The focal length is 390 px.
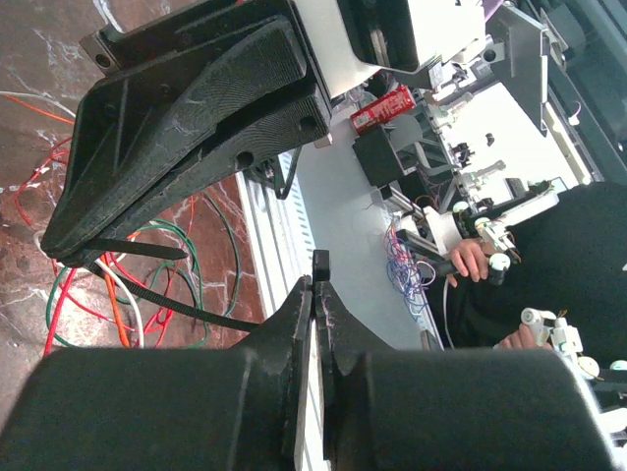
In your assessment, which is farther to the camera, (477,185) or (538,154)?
(538,154)

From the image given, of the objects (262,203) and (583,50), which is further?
(583,50)

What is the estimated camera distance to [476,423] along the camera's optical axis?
3.0 centimetres

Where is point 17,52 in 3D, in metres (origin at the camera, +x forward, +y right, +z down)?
(0.258, -0.200, -0.123)

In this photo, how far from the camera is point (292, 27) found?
147 millimetres

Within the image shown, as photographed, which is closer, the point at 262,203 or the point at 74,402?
the point at 74,402

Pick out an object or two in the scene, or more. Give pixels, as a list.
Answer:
- zip tie (166,304)
- wires (114,302)

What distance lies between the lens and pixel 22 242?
21.5cm

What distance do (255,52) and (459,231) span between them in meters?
1.010

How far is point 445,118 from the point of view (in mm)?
2945

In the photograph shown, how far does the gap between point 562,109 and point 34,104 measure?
145.24 inches

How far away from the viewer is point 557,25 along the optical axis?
12.773 feet

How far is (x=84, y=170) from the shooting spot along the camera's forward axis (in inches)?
6.22

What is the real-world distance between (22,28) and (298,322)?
1.023 feet

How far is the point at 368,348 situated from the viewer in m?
0.081

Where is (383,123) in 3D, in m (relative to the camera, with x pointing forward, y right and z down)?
(0.847, 0.155, -0.247)

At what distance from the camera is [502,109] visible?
3290 mm

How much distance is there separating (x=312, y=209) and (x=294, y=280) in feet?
0.458
